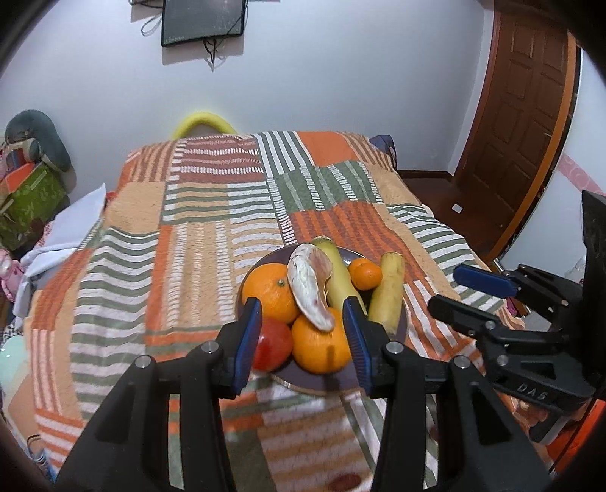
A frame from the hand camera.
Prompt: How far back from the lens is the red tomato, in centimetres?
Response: 17.3

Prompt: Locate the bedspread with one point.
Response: x=212, y=235

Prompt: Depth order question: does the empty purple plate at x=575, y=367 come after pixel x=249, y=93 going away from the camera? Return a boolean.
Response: not in the image

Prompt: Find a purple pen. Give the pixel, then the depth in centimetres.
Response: not in this picture

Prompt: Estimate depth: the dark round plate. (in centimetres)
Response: 18.4

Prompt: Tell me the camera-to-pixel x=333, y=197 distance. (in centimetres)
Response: 41.5

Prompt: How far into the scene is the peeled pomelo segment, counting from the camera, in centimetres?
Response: 18.6

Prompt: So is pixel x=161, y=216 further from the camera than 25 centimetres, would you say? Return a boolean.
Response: true

